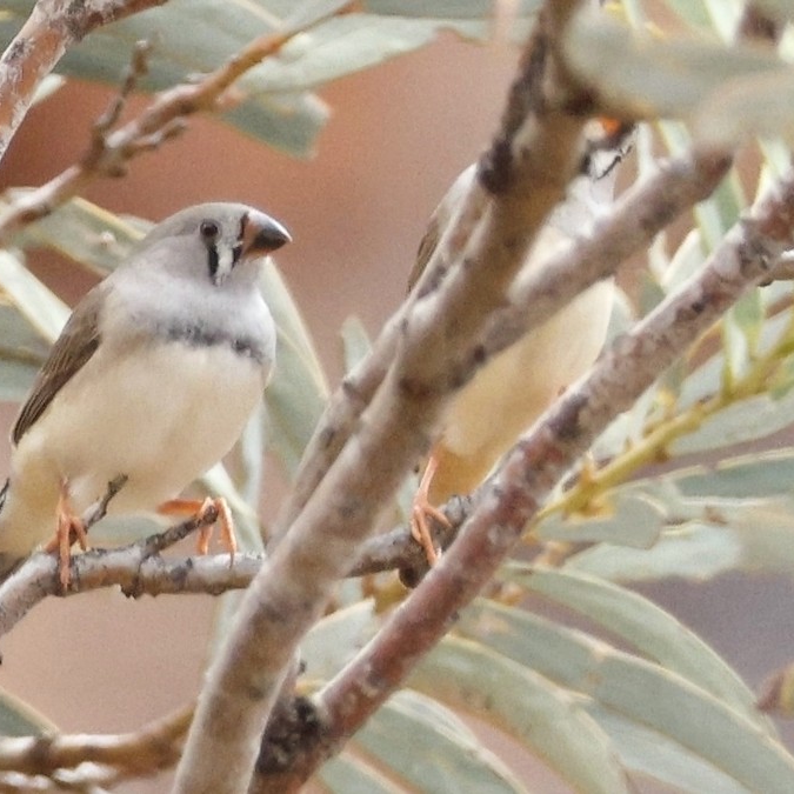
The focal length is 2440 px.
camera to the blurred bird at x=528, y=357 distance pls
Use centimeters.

Around 49.3 centimeters.

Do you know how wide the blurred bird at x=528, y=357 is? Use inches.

About 1.5 inches across.

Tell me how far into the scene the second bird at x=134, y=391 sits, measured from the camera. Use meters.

0.486 meters.

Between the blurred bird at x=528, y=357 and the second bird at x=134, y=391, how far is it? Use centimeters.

It comes to 8.0 centimeters.

